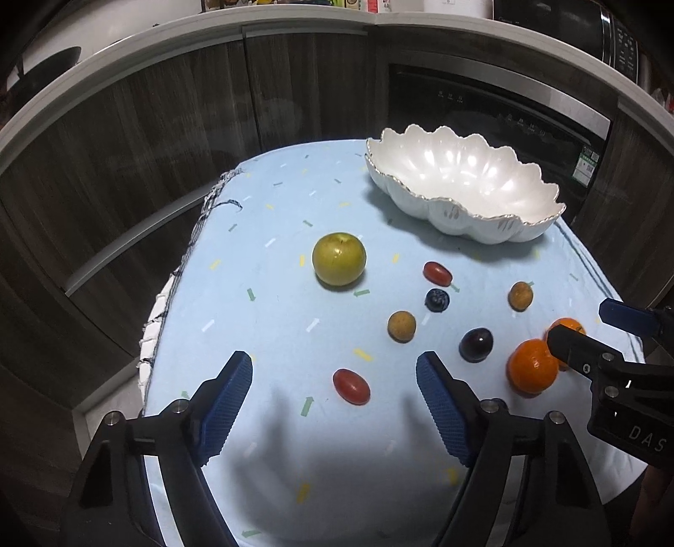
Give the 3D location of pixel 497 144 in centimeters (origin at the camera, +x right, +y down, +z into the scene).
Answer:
(39.0, -33.5, 45.0)

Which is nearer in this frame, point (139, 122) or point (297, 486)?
point (297, 486)

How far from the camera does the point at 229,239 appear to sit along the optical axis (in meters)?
0.285

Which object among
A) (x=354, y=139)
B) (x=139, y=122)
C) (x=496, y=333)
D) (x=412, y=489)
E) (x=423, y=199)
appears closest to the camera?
(x=412, y=489)

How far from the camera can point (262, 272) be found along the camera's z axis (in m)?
0.251

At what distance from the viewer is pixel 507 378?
0.165 metres

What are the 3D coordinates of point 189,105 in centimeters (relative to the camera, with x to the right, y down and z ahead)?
(-27.7, -35.0, 35.0)

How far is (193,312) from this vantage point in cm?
22.1

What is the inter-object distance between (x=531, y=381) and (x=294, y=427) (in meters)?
0.177

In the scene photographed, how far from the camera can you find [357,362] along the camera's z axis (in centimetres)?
18.9

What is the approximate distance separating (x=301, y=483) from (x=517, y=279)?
0.280 m

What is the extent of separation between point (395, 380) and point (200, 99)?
1.836 ft

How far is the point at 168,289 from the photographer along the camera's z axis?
9.78 inches

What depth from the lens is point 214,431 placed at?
0.069 meters

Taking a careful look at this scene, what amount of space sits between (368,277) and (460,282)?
3.65 inches

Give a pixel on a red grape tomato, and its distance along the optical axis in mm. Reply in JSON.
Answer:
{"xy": [351, 387], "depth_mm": 164}

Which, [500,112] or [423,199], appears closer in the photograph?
[423,199]

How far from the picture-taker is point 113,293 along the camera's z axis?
1.474 ft
